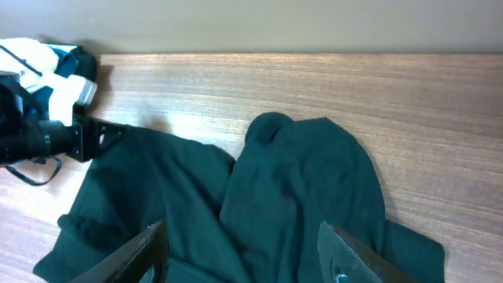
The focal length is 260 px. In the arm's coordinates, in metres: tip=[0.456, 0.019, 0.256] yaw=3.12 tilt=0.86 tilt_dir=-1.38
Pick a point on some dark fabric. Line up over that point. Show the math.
Dark fabric: pixel (244, 208)
Spot straight below the gripper: (297, 246)
Offset right in the image: about -0.070 m
Offset up in the image: about 0.049 m
Image right, in the arm's axes = (cos(yaw), sin(yaw)) = (cos(3.12), sin(3.12)) = (-1.000, 0.022)
Image up, in the arm's axes = (-sin(yaw), cos(yaw)) = (-0.022, -1.000)
Move = offset right * image right + offset up * image up = -0.070 * (-1.000, 0.022) + 0.049 * (-0.022, -1.000) = (0.069, -0.051) m
Target = tip + move = (0.456, 0.019) + (0.069, -0.051) = (0.525, -0.032) m
Distance to move = sqrt(0.069^2 + (-0.051)^2) = 0.086 m
Lined up before moving (within 0.02 m)? 0.086 >= 0.02, so no
